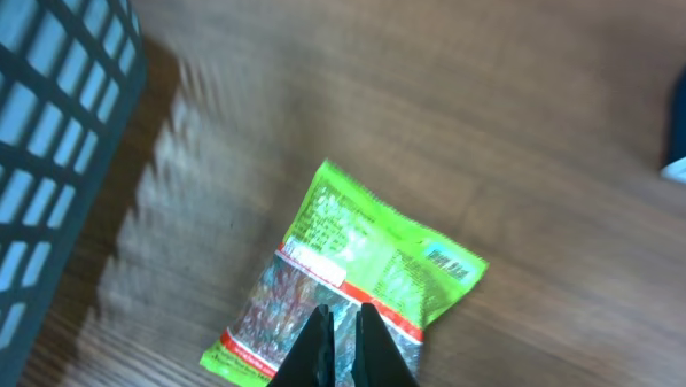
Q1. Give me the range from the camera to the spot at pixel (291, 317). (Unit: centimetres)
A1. 25.6 centimetres.

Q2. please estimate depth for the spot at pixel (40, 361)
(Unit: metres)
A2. 0.260 metres.

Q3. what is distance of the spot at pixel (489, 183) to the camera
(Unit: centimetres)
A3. 31.4 centimetres.

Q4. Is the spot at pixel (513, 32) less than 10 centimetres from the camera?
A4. No.

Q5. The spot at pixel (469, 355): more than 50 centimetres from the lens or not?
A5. No.

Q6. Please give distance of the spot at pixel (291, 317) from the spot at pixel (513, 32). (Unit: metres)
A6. 0.318 metres.

